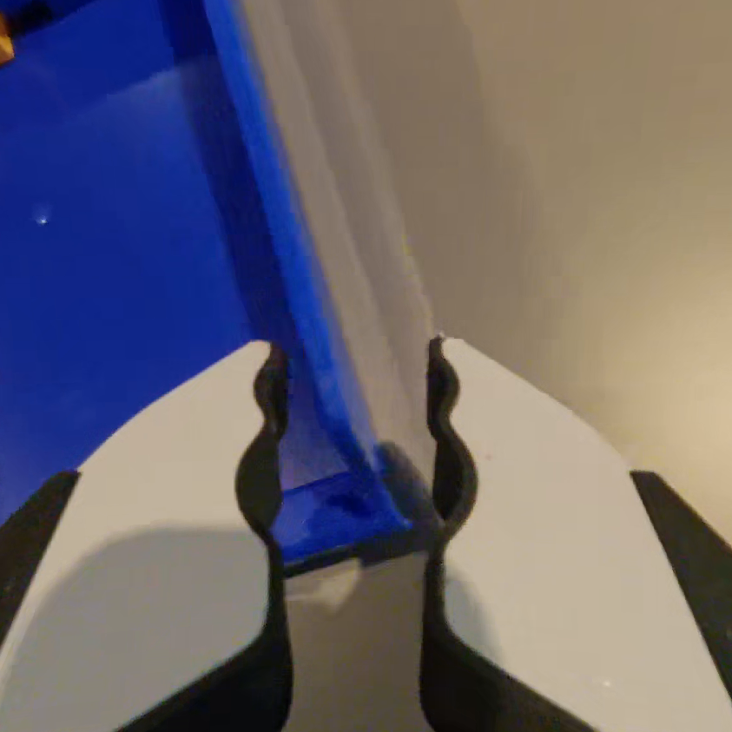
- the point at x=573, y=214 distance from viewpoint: 0.22 m
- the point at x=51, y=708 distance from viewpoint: 0.06 m
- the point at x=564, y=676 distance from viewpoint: 0.07 m
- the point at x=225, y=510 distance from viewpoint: 0.09 m
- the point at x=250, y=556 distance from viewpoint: 0.08 m
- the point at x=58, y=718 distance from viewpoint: 0.06 m
